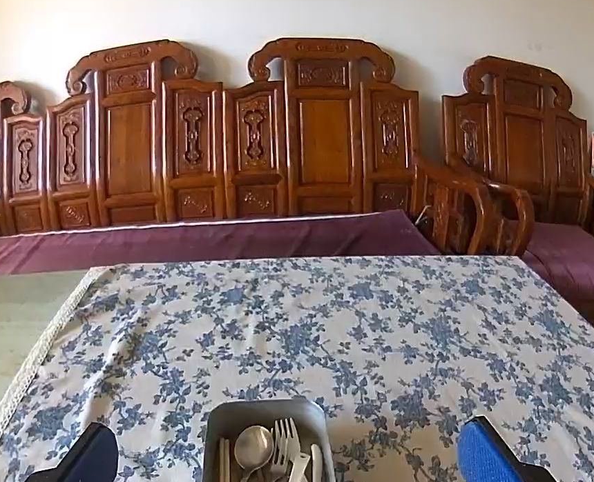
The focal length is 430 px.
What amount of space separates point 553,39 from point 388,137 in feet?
3.05

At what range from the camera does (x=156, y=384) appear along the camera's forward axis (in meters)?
0.53

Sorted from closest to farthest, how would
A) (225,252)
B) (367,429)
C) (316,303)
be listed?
1. (367,429)
2. (316,303)
3. (225,252)

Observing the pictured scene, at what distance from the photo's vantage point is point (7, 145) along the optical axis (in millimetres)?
1426

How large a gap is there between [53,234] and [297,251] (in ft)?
3.09

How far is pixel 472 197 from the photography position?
1022 millimetres

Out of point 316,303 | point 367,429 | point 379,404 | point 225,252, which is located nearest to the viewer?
point 367,429

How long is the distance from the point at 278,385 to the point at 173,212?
1.10 metres

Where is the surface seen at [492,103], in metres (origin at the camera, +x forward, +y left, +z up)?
(1.488, -0.757, 0.565)

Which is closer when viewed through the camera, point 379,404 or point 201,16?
point 379,404

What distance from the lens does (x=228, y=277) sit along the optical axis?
819mm

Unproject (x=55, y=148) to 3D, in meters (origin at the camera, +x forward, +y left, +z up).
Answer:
(1.444, 0.929, 0.393)

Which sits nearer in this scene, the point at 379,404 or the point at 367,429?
the point at 367,429

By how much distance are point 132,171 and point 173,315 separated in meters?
0.96

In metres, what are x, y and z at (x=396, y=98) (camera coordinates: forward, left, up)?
(1.479, -0.361, 0.531)

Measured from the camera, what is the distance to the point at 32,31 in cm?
134.0

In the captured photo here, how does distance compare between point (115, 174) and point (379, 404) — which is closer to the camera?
point (379, 404)

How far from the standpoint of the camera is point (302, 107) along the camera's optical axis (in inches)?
58.02

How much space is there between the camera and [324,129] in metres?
1.49

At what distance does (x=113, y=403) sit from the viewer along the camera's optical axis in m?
0.48

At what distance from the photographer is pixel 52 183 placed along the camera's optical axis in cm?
145.7

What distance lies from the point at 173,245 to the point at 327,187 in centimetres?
58.1

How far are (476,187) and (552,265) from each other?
36.6cm
